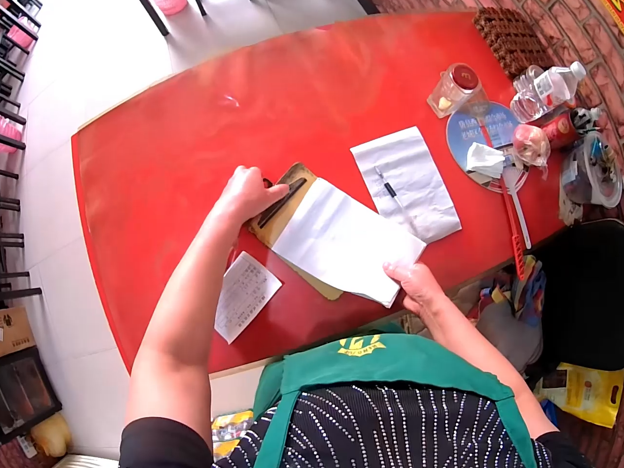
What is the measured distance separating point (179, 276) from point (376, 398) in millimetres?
233

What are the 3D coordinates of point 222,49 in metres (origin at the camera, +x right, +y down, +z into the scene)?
(-0.443, -0.935, 1.261)

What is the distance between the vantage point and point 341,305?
1.666ft

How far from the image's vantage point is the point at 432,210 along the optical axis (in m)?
0.518

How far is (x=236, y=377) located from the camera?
502 mm

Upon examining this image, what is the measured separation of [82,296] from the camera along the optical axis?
3.156ft

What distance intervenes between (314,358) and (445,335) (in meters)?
0.198

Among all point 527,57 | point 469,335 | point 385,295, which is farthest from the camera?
point 527,57

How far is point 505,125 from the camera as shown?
54.6 centimetres

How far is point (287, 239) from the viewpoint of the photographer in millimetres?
496

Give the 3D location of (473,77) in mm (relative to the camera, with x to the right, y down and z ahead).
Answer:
(280, -272, 411)

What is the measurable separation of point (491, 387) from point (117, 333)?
627 millimetres

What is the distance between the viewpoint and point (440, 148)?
52.7cm

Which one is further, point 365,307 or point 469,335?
point 365,307

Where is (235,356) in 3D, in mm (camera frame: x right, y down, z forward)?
(-135, 217, 490)

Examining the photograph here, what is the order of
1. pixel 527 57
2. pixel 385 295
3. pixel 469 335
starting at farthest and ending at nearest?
pixel 527 57 → pixel 385 295 → pixel 469 335

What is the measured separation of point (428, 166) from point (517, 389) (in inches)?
16.05

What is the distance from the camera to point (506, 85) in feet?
2.023

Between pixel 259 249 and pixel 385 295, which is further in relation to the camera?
pixel 259 249

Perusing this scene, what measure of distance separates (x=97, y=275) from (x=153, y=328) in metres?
0.377

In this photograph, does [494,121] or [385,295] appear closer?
[385,295]

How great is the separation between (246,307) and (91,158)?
0.463m

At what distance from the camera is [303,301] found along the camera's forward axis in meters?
0.504
